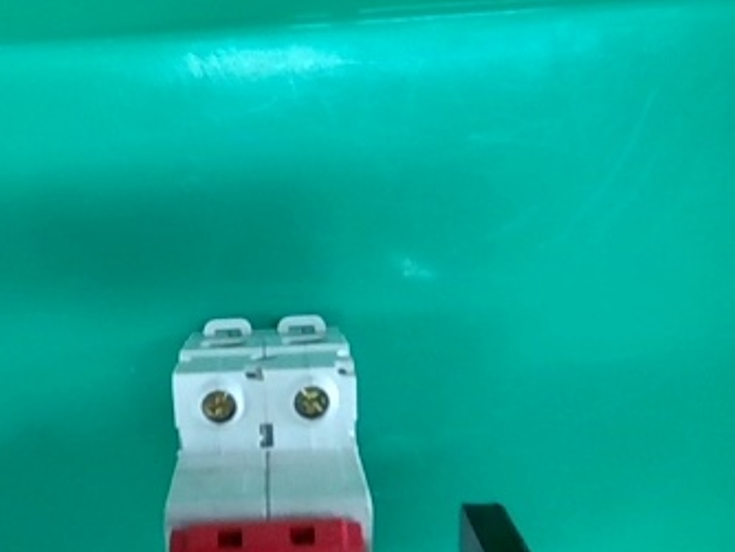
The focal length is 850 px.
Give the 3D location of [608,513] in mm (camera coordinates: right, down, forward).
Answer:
(59, 59, 224)

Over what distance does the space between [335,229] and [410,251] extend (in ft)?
0.06

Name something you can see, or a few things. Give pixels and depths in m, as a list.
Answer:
- breaker (269, 542): 0.146 m

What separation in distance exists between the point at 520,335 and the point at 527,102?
56mm

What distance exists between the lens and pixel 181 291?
0.661 ft

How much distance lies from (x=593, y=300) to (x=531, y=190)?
31 mm

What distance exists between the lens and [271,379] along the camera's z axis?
6.44 inches

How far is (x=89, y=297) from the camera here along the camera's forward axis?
0.654 ft

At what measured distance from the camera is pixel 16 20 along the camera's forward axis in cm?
17.8

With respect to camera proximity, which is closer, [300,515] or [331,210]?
[300,515]

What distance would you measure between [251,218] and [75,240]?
0.139 feet

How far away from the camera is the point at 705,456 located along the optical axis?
8.83 inches

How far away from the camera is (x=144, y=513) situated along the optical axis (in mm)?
211

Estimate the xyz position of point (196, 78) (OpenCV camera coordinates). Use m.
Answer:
(-0.040, -0.046, 0.193)

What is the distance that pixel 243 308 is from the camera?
0.670 ft

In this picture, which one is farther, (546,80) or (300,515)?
(546,80)

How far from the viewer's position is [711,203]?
21.2 centimetres

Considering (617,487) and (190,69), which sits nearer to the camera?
(190,69)
